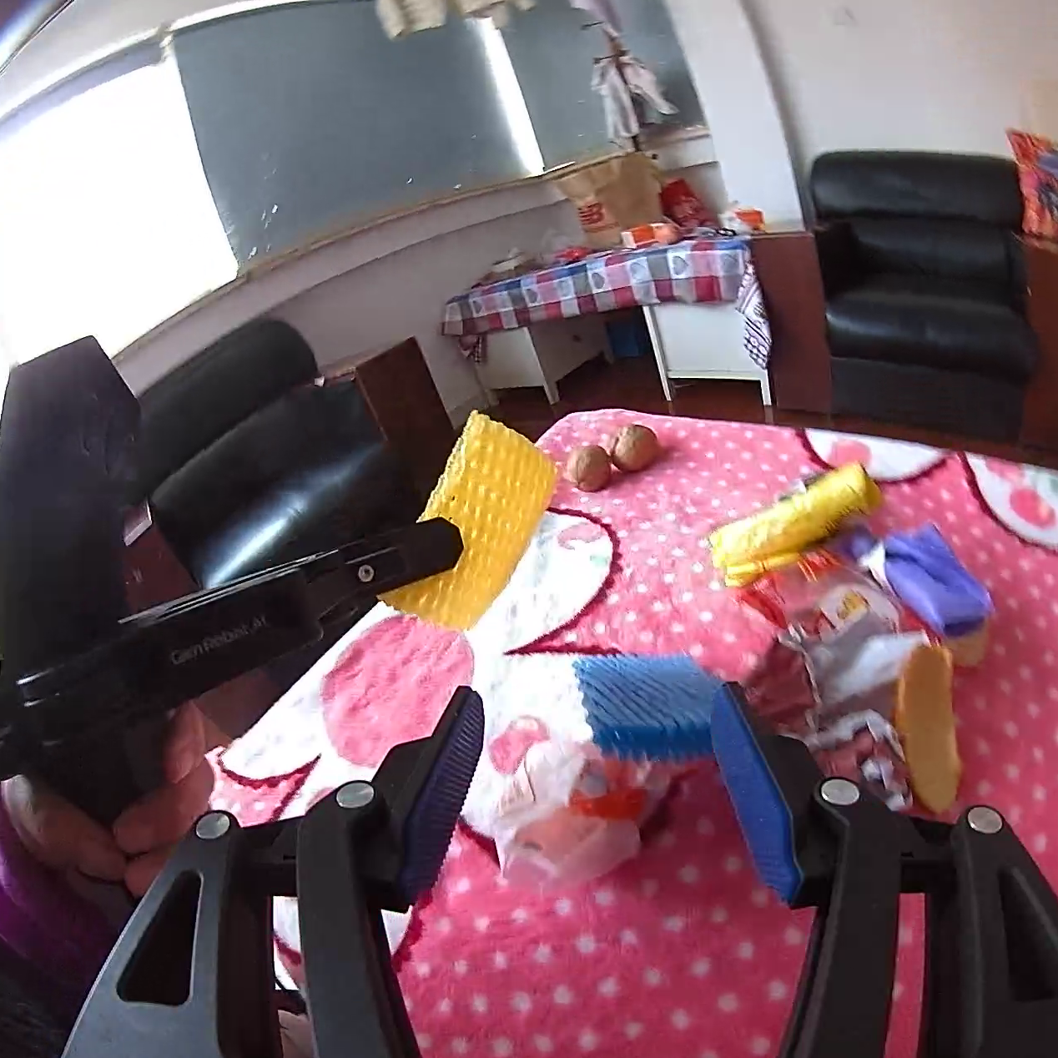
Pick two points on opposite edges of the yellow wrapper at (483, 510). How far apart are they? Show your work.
True span ≈ 7.4 cm
Opposite edges: (429, 621), (521, 436)
Apparent span = √((521 - 429)² + (621 - 436)²) = 207 px
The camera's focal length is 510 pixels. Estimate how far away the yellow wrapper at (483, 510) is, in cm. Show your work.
Depth = focal length × true span / apparent span = 510 × 7.4 / 207 = 18.2 cm
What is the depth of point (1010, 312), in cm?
84.2
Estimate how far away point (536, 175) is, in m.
1.929
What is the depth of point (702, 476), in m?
0.352
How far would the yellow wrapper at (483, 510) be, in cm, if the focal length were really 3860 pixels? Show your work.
Depth = focal length × true span / apparent span = 3860 × 7.4 / 207 = 138.0 cm
